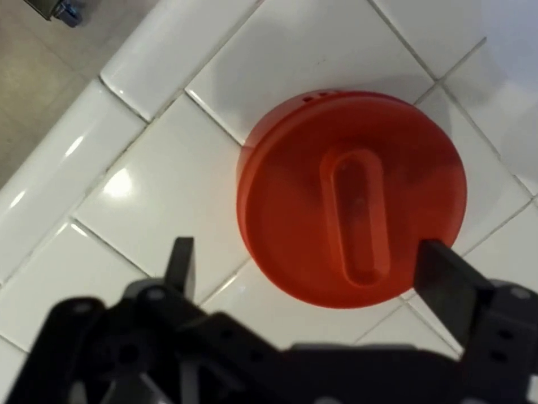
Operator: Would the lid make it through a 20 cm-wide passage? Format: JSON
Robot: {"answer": true}
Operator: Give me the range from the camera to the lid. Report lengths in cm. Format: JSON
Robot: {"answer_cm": 20.2}
